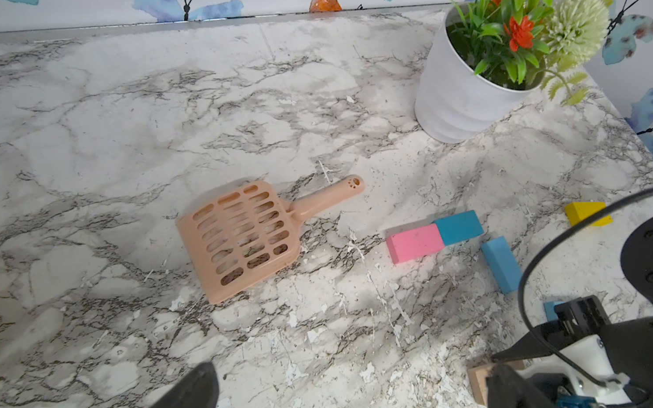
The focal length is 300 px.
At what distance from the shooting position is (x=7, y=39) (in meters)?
0.347

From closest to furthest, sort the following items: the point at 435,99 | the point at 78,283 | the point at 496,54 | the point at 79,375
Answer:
1. the point at 79,375
2. the point at 78,283
3. the point at 496,54
4. the point at 435,99

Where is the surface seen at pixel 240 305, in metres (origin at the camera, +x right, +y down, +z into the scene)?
(-0.077, 0.088, 0.280)

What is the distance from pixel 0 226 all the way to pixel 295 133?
0.896ft

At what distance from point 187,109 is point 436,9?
0.458 m

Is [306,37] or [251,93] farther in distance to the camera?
[306,37]

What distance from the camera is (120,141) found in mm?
324

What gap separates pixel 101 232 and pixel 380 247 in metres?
0.268

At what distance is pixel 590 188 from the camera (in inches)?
16.61

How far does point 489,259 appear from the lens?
334 mm

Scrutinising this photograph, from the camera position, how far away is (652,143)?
533mm

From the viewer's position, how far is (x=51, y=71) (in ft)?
1.118

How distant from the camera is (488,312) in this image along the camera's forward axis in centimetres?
31.8

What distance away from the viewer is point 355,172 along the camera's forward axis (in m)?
0.358

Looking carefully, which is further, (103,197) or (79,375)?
(103,197)

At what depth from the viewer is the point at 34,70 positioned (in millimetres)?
338

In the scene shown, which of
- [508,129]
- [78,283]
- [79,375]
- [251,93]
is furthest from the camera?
[508,129]

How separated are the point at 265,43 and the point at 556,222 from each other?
0.462m

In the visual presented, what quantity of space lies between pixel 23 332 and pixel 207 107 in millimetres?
245

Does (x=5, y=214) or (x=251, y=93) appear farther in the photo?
(x=251, y=93)

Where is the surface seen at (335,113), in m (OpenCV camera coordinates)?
(0.014, -0.110, 0.388)

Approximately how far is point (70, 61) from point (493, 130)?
53.9cm

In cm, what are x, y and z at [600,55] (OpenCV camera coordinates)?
(57.7, -29.4, 57.8)
